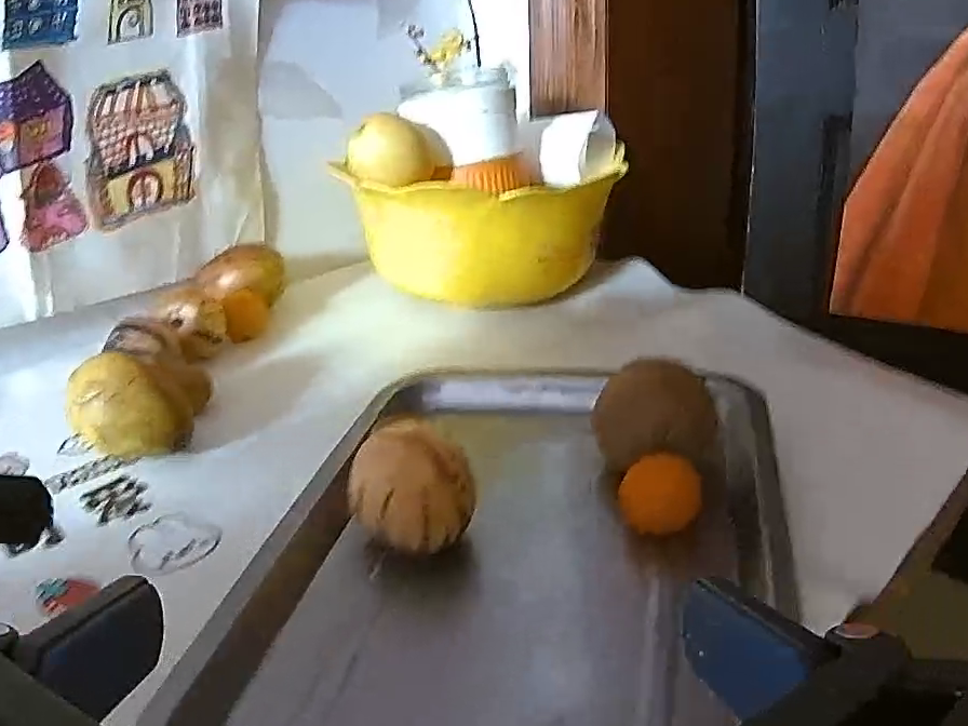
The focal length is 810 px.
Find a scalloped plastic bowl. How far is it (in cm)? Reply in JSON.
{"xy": [445, 241], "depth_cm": 51.5}
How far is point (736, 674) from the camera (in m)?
0.10
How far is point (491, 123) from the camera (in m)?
0.52
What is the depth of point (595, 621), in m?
0.28
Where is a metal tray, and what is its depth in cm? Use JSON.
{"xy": [511, 666], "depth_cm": 26.4}
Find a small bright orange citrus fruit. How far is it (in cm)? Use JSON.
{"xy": [661, 485], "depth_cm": 30.9}
